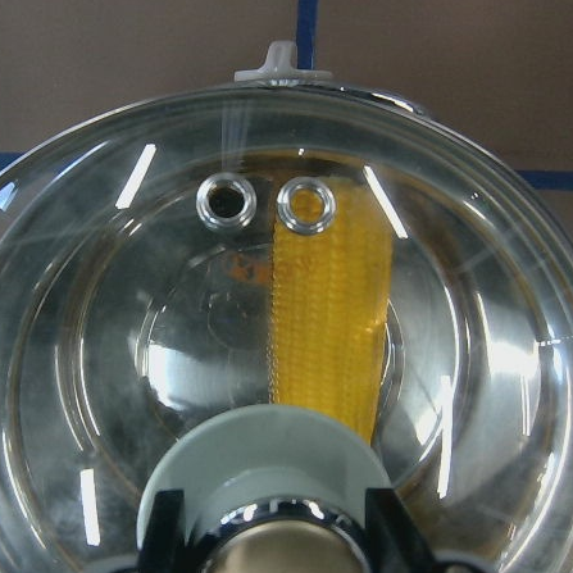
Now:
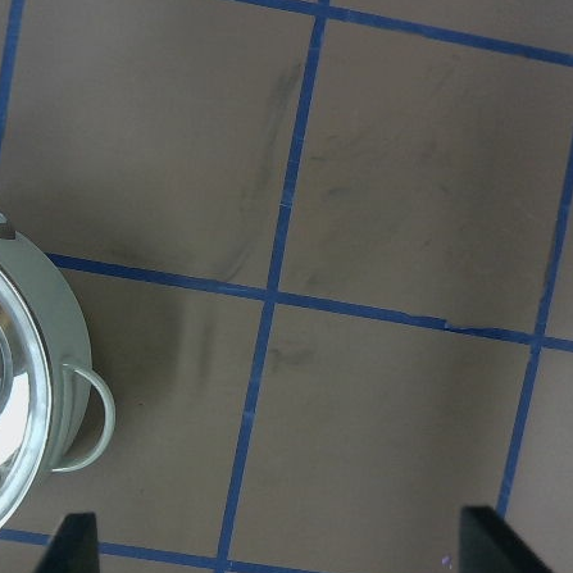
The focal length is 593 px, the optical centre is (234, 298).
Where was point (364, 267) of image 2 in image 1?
out of view
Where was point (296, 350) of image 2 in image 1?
out of view
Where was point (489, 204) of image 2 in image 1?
out of view
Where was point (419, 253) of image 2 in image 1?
out of view
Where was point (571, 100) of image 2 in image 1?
out of view
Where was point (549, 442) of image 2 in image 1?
out of view
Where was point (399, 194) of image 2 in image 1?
out of view
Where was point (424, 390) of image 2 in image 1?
out of view
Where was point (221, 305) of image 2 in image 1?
out of view
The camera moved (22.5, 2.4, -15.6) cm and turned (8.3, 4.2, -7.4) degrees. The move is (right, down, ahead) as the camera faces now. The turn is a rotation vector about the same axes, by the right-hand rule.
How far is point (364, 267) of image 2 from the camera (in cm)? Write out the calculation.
Same point in image 1: out of view, so can't triangulate
Depth by eye ≈ 50.3 cm
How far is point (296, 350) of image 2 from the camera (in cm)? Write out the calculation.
Same point in image 1: out of view, so can't triangulate
Depth by eye ≈ 50.5 cm
